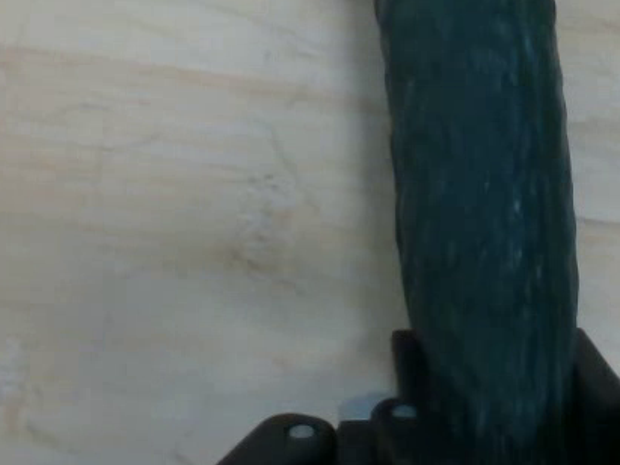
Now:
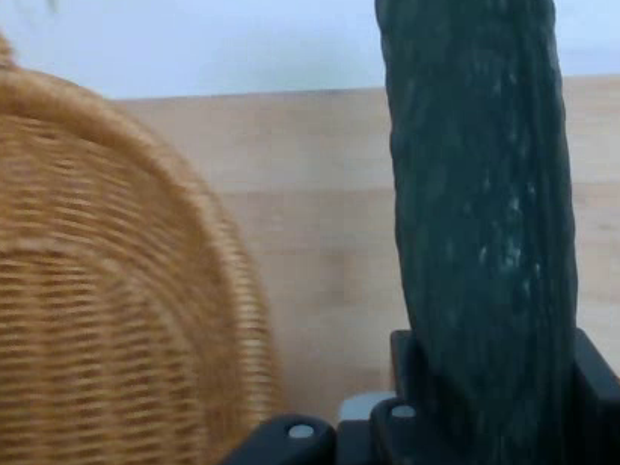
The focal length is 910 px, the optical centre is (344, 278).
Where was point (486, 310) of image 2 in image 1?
moved
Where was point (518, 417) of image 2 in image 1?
moved
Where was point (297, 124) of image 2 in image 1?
out of view
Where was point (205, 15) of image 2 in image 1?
out of view
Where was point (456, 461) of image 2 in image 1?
on the gripper
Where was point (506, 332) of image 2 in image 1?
moved
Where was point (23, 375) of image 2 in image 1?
out of view
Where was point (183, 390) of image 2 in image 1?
out of view
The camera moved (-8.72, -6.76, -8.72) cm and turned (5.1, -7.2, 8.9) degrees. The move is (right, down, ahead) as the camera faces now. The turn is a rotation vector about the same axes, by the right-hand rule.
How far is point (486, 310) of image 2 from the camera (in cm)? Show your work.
Match in image 1: it moved, so can't triangulate
Depth ≈ 16.0 cm
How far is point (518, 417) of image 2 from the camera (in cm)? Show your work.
Match in image 1: it moved, so can't triangulate
Depth ≈ 16.1 cm
